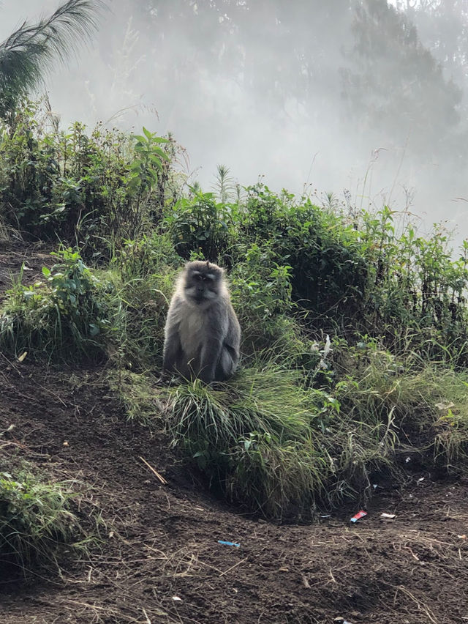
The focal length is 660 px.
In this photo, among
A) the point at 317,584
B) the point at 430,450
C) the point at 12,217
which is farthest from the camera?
the point at 12,217

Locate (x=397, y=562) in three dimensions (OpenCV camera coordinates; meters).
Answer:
(0.88, 1.35, 3.55)

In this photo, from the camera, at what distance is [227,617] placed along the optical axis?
2.88 metres

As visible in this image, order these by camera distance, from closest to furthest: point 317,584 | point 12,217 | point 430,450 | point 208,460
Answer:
point 317,584, point 208,460, point 430,450, point 12,217

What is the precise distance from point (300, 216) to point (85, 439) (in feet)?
12.0

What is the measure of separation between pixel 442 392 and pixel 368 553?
95.7 inches

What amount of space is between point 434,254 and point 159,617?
5140 millimetres

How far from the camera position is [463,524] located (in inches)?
166

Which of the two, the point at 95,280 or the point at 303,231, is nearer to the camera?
the point at 95,280

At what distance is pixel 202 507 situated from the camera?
3943 mm

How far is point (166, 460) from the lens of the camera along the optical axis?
13.9ft

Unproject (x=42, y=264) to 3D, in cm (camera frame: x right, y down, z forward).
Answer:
(-176, -43, 604)

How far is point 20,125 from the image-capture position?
6758 millimetres

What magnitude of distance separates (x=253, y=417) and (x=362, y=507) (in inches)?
39.1

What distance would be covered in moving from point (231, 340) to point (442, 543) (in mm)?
2167

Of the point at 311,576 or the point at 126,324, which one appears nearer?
the point at 311,576

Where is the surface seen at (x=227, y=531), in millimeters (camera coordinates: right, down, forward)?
(-35, 1234, 3705)

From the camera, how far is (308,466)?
14.8ft

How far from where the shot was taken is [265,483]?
169 inches

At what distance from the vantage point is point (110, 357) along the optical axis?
4891 mm

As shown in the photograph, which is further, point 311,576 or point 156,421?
point 156,421

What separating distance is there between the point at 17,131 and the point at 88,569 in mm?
4983

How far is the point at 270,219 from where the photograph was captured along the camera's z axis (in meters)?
6.85
